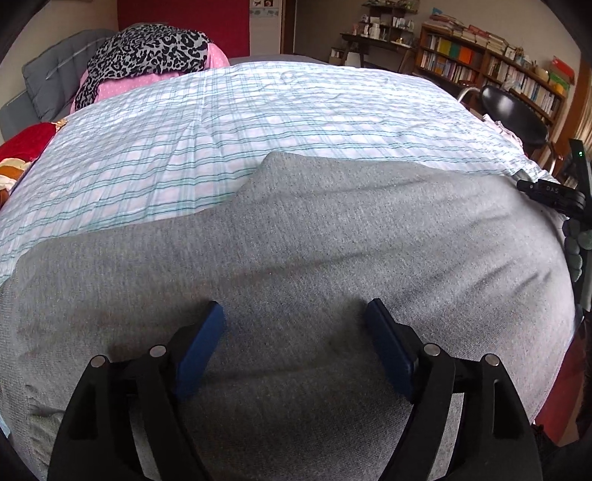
Query: Which is farther away in this picture, the surface at 424,218 or the surface at 105,245?
Result: The surface at 424,218.
Query: Which is farther away in this picture, the surface at 167,351 or the surface at 133,121?
Result: The surface at 133,121.
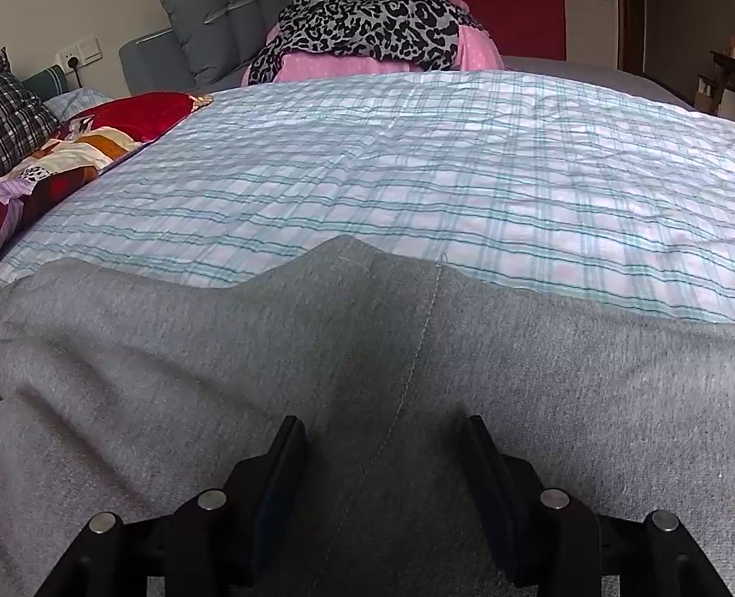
Query: Which is farther away in this picture, the surface at 311,529 or the surface at 686,250?
Result: The surface at 686,250.
Query: Which is farther away in this picture, the surface at 104,85 or the surface at 93,340?
Result: The surface at 104,85.
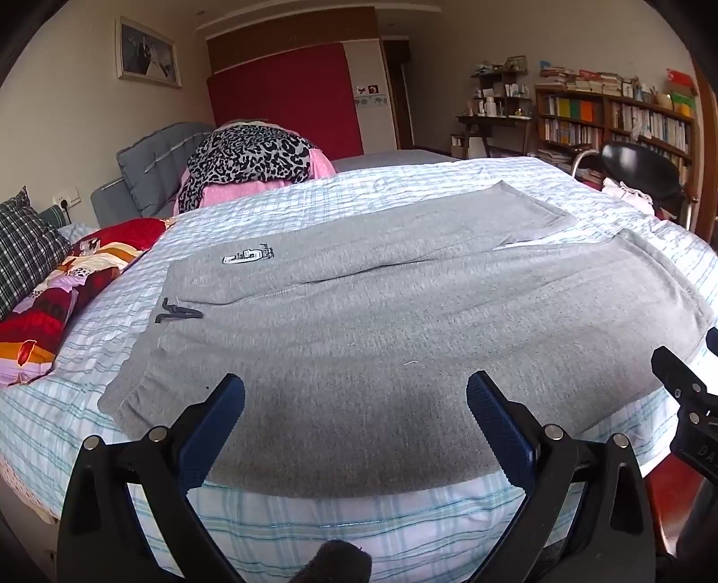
Query: Which is farther away in this picture, the surface at 381,60 or the surface at 450,467?
Result: The surface at 381,60.
Query: Which is farther away in this picture, the surface at 343,175 or the surface at 549,206?
Result: The surface at 343,175.
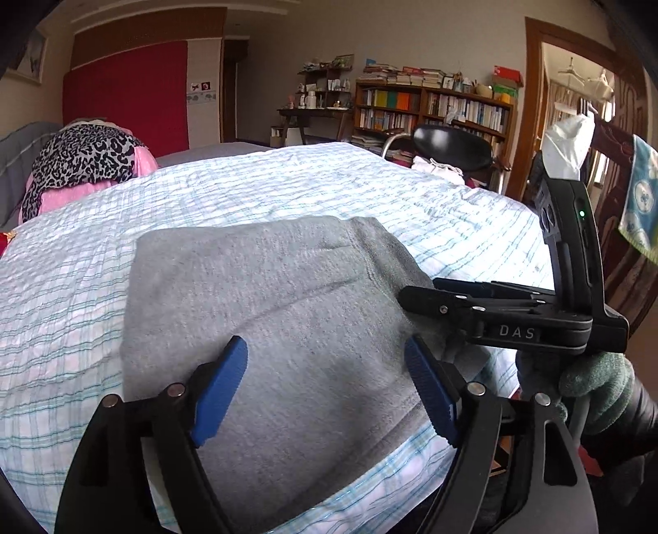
Query: Which is farther away in this picture, the surface at 113,310 or the surface at 511,182?
Result: The surface at 511,182.
Query: Which is farther away in this picture, the surface at 162,378 or the surface at 267,335?
Result: The surface at 267,335.
